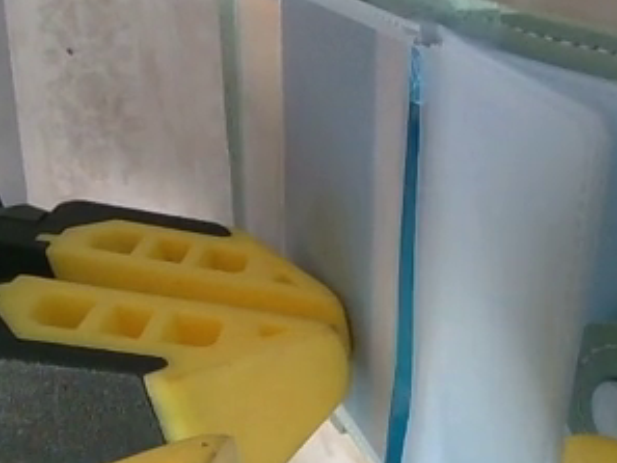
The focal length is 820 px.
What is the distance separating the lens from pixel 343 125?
0.15 m

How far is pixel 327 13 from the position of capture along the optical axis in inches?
5.89

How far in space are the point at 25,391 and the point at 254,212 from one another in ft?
0.29

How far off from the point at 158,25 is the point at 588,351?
0.678ft

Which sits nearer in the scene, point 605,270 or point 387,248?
point 605,270

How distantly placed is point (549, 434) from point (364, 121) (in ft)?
0.21

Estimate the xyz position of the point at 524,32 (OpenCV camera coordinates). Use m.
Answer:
(0.032, -0.029, 0.116)

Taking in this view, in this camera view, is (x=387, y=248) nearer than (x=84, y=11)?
Yes

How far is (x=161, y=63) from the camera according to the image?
0.913 feet

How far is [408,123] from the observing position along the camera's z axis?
0.13 metres

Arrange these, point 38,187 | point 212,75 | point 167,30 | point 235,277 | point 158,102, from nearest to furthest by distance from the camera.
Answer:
point 235,277 → point 212,75 → point 167,30 → point 158,102 → point 38,187

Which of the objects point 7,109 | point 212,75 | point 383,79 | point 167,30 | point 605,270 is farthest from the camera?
point 7,109

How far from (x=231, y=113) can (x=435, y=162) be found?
107mm

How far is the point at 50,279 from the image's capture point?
161mm

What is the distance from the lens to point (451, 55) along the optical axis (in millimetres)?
115

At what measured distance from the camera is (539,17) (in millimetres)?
113

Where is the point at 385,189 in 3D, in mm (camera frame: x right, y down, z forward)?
(14, -7, 143)

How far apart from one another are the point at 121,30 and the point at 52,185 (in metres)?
0.22

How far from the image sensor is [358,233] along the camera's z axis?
0.16 meters

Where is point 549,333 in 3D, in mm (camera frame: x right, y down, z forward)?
(30, 13, 102)

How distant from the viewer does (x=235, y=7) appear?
0.21 metres

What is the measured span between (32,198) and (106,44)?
286mm

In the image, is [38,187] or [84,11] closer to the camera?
[84,11]
